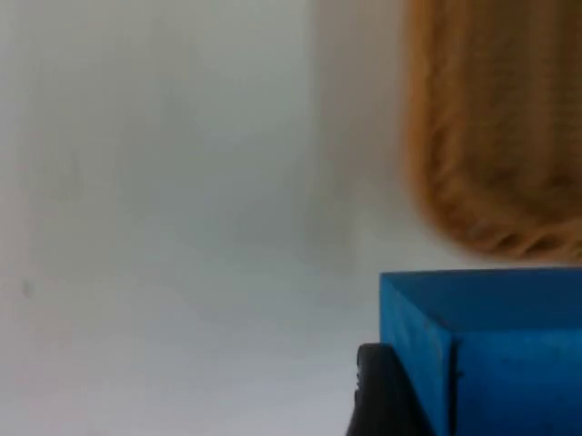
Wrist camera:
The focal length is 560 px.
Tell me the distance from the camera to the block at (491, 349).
About 3.2 inches.
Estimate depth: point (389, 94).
About 8.8 inches.
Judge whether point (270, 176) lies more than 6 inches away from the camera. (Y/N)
Y.
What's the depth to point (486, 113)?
About 8.6 inches.
